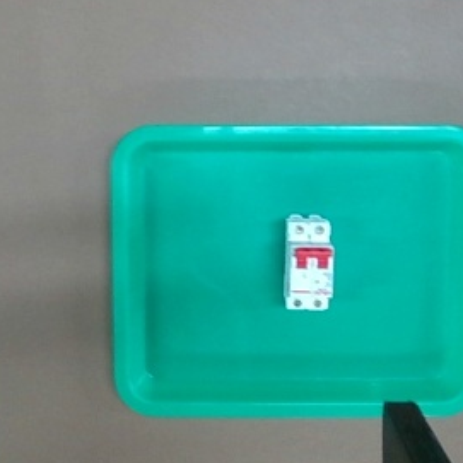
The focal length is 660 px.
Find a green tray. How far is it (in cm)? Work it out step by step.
Position in the image: (193, 277)
Edge pixels: (299, 127), (299, 417)
Span in pixels = 417 - 127 = 290 px
Physical span ≈ 26.3 cm
Depth = focal length · physical span / span in pixels = 660 · 26.3 / 290 = 59.9 cm
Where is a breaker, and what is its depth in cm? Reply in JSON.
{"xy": [308, 262], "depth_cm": 54.8}
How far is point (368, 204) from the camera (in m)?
0.608
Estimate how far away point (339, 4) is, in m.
0.595
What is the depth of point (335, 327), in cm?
61.8
